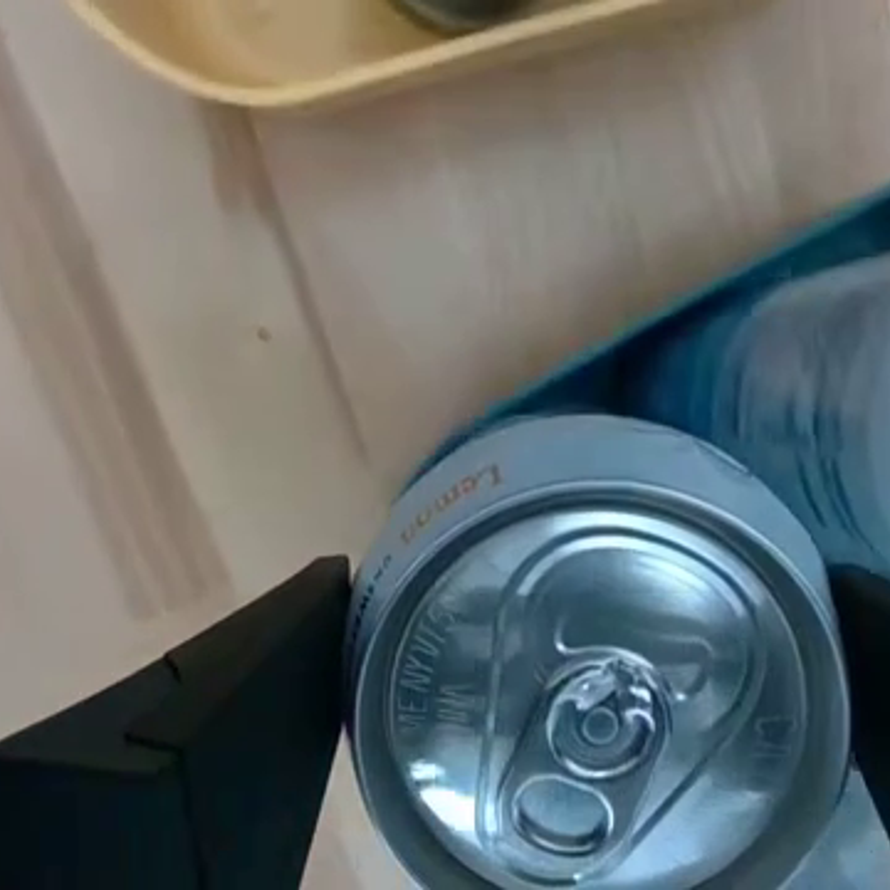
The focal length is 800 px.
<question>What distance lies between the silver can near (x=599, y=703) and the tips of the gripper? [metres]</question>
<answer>0.023 metres</answer>
